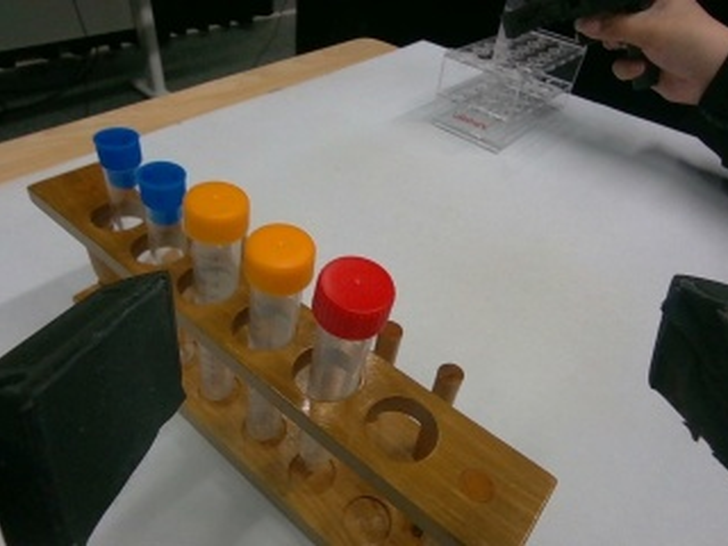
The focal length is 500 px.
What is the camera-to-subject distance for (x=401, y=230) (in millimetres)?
366

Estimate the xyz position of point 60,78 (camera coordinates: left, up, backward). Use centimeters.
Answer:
(112.8, 72.3, -183.3)

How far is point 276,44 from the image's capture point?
2333 mm

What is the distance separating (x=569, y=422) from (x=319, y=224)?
0.685ft

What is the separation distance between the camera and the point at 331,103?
51.5 centimetres

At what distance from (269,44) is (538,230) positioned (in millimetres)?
2276

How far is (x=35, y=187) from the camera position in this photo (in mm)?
221

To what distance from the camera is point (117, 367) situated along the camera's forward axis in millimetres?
70

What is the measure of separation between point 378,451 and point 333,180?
29.3 cm

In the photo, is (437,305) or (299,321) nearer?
(299,321)

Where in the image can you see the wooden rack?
(422, 453)

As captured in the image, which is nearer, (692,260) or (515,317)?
(515,317)

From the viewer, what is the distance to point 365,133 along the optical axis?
475mm

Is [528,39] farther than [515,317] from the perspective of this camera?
Yes

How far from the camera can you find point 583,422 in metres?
0.259

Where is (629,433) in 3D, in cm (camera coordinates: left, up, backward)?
(-13.9, -8.4, -25.7)

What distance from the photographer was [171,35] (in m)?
2.224

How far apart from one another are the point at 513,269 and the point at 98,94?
189.1 centimetres
